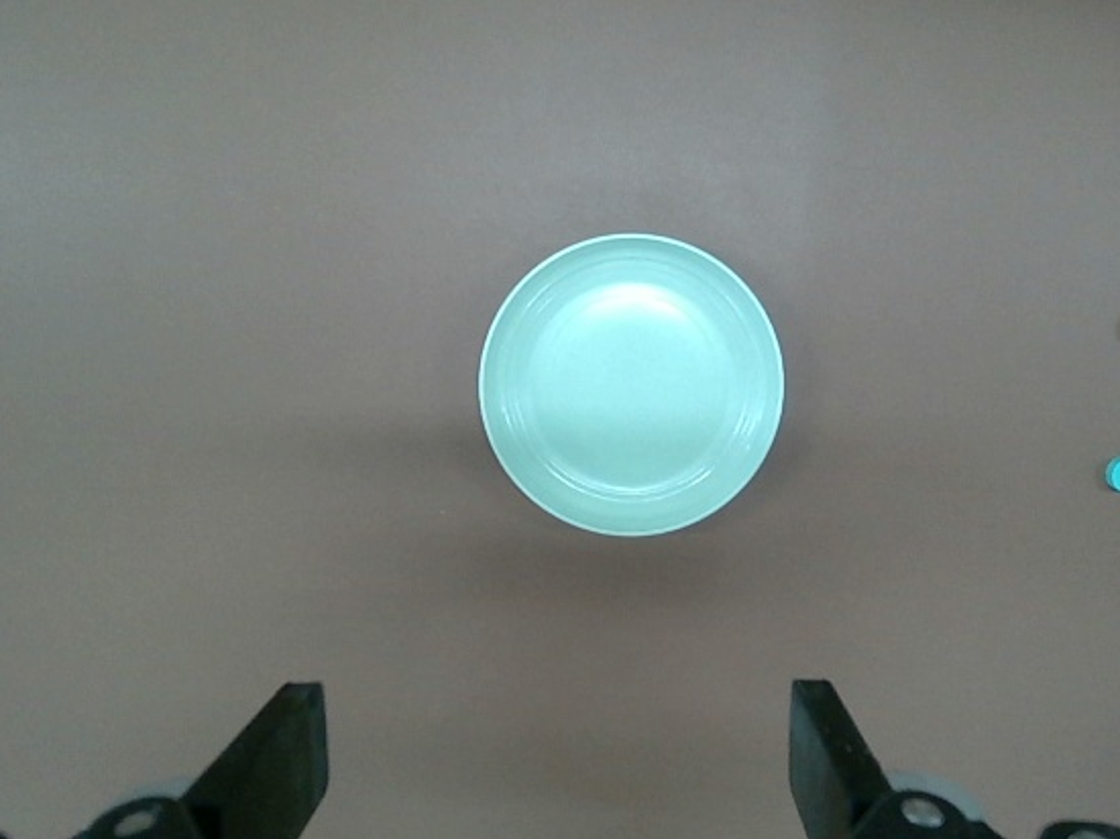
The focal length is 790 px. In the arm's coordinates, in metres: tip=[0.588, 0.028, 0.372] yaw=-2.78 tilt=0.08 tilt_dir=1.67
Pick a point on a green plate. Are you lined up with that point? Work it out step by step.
Green plate: pixel (632, 383)
Spot straight below the gripper: (605, 401)
Offset right in the picture ≈ 0.018 m
Offset up in the picture ≈ 0.011 m
Picture right, in the arm's axes = (cos(yaw), sin(yaw)) = (cos(-2.78), sin(-2.78)) = (-0.935, -0.354)
Picture up, in the arm's axes = (-sin(yaw), cos(yaw)) = (0.354, -0.935)
Move = offset right × picture right + offset up × picture up = 0.018 × (-0.935, -0.354) + 0.011 × (0.354, -0.935) = (-0.013, -0.017) m
Target = tip + move = (0.588, 0.028) + (-0.013, -0.017) = (0.575, 0.011) m
Length of the move = √((-0.013)² + (-0.017)²) = 0.021 m
Lined up (within 0.02 m)? 0.021 ≥ 0.02, so no
